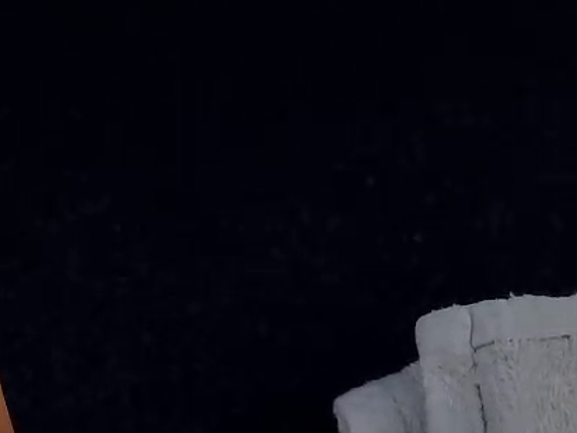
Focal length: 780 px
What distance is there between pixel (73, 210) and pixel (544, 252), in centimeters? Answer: Around 14.1 cm
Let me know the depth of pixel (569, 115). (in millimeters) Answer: Around 236 mm
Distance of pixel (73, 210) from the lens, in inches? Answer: Around 9.0 in
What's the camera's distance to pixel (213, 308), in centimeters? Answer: Around 21.2 cm
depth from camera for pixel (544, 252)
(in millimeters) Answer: Around 215 mm
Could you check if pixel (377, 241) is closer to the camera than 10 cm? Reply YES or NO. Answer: NO
